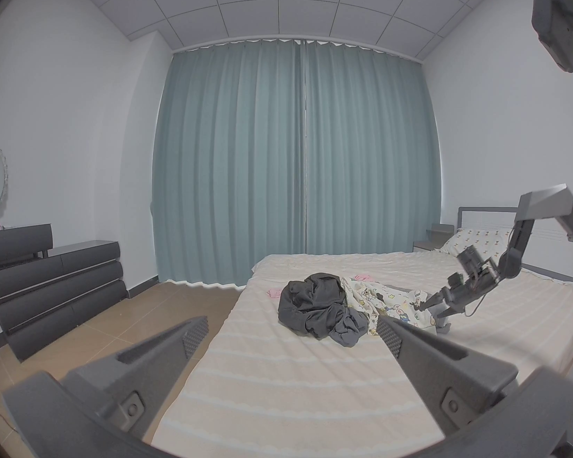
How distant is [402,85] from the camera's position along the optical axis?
1.58 metres

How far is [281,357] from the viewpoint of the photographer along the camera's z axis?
0.39 m

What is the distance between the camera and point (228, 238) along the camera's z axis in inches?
69.96

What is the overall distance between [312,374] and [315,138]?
5.963 feet

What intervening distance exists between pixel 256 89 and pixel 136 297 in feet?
8.07

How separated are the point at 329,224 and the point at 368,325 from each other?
4.307 feet

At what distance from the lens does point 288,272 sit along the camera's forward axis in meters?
1.06

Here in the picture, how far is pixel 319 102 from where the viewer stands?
1611 millimetres

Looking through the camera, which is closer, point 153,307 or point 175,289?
point 153,307

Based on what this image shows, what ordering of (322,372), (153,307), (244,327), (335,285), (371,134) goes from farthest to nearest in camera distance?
(371,134), (153,307), (335,285), (244,327), (322,372)

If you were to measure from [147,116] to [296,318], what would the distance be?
2.30 metres

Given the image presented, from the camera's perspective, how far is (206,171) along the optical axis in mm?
1697

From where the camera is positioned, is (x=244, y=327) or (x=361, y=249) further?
(x=361, y=249)

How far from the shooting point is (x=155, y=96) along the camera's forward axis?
1467mm

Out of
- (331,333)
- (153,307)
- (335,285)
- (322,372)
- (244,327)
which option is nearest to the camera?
(322,372)

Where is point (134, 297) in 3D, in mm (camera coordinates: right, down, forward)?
(-1512, 681, 1398)

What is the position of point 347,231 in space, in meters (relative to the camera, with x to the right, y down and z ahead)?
(0.610, 0.021, 1.748)

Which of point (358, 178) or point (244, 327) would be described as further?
point (358, 178)

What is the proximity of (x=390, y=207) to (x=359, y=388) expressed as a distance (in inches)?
71.63

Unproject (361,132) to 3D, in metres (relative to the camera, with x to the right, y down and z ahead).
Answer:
(0.781, -1.003, 1.656)

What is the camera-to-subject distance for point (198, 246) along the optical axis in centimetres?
178.5

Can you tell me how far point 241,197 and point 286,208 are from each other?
45.3cm

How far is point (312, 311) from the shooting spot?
0.49m
